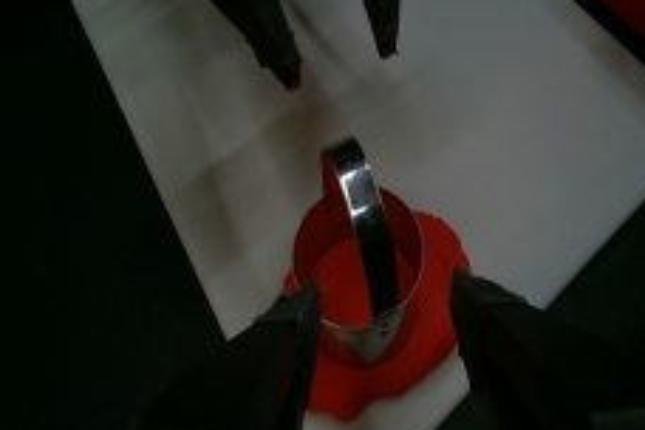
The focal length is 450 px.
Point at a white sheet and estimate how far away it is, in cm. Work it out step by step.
Pixel: (538, 80)
Edge pixels: (165, 201), (582, 10)
Apparent size = sqrt((582 - 165)^2 + (201 - 10)^2) = 459 px
Real size ≈ 27.6 cm
Distance = focal length * real size / apparent size = 450 * 27.6 / 459 = 27.1 cm
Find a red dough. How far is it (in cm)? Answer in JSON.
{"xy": [425, 340], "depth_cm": 20.8}
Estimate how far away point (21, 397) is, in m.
0.221
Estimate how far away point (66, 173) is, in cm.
27.6
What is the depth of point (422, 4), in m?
0.299
